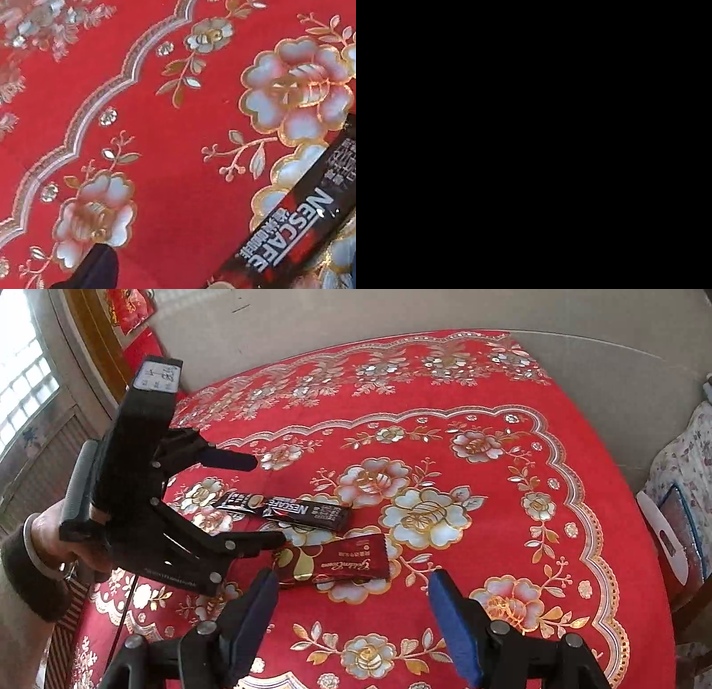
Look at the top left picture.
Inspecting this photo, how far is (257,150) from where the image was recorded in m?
0.142

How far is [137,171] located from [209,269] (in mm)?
56

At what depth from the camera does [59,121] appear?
192 millimetres

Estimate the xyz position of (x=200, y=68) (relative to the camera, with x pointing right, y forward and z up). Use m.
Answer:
(0.011, 0.176, 0.040)

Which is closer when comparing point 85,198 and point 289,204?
point 289,204

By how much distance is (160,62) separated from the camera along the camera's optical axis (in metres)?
0.188

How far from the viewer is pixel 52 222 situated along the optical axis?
0.518 ft

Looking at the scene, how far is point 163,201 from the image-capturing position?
0.144 meters

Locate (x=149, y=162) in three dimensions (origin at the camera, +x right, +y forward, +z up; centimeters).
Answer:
(-1.3, 15.7, -0.8)

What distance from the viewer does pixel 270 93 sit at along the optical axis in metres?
0.154

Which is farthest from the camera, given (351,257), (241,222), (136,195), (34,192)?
(34,192)

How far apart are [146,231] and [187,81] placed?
7.9cm

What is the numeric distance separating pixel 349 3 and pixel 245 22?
64mm

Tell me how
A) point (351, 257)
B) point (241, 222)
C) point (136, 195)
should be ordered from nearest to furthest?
1. point (351, 257)
2. point (241, 222)
3. point (136, 195)

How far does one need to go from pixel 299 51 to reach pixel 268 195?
0.079 meters

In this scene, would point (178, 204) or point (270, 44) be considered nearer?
point (178, 204)

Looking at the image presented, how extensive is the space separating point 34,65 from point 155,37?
97 millimetres

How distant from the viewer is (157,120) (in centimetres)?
16.8

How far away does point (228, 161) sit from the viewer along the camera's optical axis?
0.144m

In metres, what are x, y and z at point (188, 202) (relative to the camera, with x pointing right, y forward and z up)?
(0.004, 0.141, -0.024)

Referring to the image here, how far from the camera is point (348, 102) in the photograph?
13.9cm

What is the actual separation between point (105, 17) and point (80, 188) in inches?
5.19

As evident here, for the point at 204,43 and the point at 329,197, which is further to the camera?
the point at 204,43
